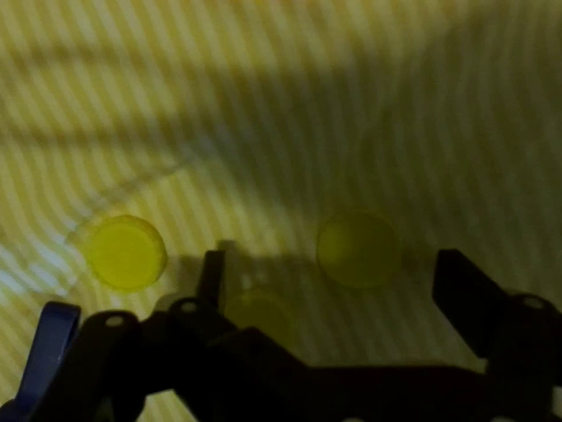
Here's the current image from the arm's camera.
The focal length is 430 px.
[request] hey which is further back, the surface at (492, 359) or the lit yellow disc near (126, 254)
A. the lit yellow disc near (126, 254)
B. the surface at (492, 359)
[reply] A.
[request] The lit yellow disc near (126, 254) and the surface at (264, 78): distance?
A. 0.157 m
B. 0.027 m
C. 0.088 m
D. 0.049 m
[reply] C.
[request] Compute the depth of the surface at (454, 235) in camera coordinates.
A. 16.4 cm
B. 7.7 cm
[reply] A.
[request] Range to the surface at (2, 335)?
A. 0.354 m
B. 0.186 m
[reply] B.
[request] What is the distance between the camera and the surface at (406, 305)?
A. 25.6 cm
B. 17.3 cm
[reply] B.
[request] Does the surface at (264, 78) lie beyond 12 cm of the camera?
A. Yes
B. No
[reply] A.
